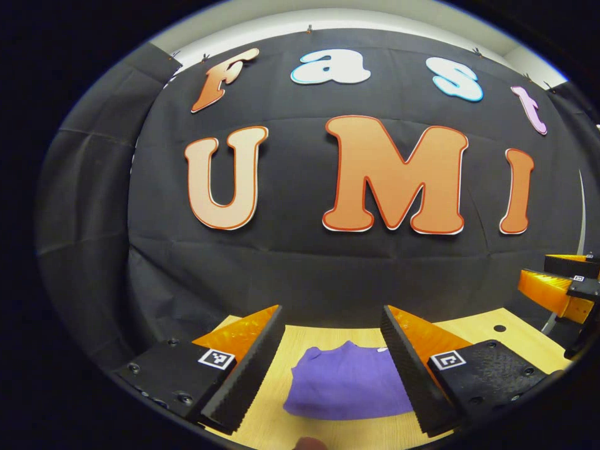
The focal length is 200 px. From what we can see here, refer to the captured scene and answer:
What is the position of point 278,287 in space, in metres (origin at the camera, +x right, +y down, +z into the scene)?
(-0.069, 0.209, 0.569)

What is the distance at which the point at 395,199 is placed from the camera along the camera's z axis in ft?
1.422

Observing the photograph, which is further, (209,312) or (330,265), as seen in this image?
(209,312)

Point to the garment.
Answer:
(347, 390)

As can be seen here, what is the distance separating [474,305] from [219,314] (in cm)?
97.9

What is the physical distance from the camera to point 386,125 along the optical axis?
1.383 ft

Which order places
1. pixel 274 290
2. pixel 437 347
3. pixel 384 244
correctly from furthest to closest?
pixel 274 290 > pixel 384 244 > pixel 437 347

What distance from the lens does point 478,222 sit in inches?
16.04

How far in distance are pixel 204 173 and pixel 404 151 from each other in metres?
0.593

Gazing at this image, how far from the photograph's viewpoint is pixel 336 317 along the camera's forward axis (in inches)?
22.27

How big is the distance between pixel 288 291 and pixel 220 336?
1.621 feet

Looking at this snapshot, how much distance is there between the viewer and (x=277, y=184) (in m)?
0.513

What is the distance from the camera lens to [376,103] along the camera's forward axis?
42.7 cm

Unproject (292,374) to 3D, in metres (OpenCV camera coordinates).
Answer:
(-0.039, 0.422, 0.368)

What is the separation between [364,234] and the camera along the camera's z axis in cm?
47.4

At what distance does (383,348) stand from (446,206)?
49.5 cm

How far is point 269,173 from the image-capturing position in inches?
20.34
